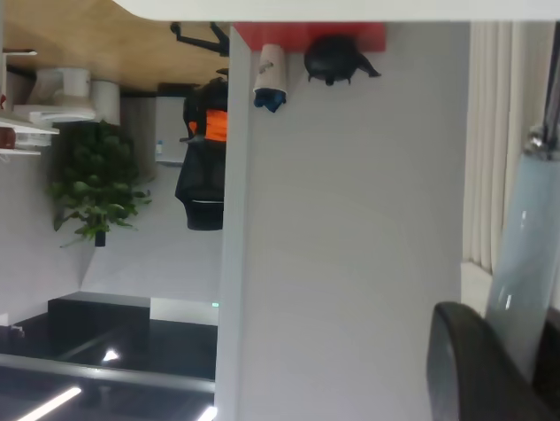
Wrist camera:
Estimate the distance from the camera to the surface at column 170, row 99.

Looks like 7.11 m.

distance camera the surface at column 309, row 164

Around 1.73 m.

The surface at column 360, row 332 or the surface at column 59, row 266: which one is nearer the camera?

The surface at column 360, row 332 is closer to the camera.

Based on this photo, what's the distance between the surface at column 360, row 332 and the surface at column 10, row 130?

My estimate is 2.21 m.

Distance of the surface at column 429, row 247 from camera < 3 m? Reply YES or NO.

YES

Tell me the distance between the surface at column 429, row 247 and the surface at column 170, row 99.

My estimate is 6.02 m.

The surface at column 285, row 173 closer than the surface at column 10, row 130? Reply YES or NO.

YES

